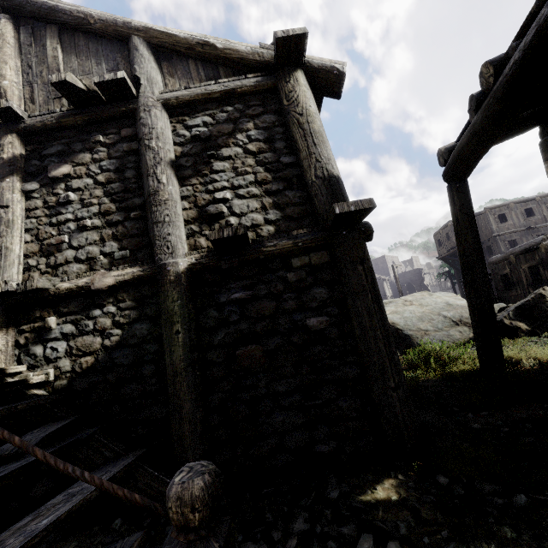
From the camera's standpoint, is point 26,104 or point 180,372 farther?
point 26,104

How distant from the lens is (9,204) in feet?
13.5

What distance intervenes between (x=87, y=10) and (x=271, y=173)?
180 inches

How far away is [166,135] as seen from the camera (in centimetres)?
432

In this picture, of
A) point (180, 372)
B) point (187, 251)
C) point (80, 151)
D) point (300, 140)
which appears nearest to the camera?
point (180, 372)

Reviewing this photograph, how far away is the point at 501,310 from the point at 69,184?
13632mm

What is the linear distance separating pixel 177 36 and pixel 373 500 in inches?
280

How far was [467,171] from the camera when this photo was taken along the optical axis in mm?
5715

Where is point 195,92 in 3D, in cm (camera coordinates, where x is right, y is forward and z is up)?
(-128, 449, 298)

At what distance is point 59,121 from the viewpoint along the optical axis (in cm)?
444

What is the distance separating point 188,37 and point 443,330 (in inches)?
455

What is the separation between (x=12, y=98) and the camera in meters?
4.58

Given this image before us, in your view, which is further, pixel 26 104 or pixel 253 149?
pixel 26 104

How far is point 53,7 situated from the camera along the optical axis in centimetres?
490

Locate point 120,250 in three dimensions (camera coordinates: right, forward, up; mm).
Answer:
(-2227, 3971, 341)

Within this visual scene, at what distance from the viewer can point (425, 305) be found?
12109 millimetres

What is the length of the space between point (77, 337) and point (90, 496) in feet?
6.75

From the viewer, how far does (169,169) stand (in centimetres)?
414

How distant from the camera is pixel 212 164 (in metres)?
4.25

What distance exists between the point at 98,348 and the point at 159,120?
354cm

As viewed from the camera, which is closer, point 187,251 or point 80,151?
point 187,251

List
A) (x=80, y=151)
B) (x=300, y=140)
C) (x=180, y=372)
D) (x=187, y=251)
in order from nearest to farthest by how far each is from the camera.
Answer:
(x=180, y=372), (x=187, y=251), (x=300, y=140), (x=80, y=151)

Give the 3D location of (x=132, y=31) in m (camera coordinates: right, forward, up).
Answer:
(-2.48, 4.79, 4.25)
